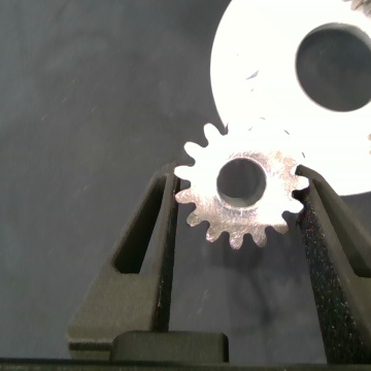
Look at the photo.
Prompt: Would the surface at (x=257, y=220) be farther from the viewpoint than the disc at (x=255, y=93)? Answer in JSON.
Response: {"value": false}

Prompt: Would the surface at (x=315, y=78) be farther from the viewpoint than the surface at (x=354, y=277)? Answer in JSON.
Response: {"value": true}

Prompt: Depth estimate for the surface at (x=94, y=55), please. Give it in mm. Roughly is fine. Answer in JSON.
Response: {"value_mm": 193}

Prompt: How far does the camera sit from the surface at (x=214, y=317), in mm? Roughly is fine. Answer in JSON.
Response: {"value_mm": 186}

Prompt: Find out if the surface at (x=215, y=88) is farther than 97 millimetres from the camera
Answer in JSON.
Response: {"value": true}

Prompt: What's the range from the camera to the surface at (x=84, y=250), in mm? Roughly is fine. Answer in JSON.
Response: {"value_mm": 191}

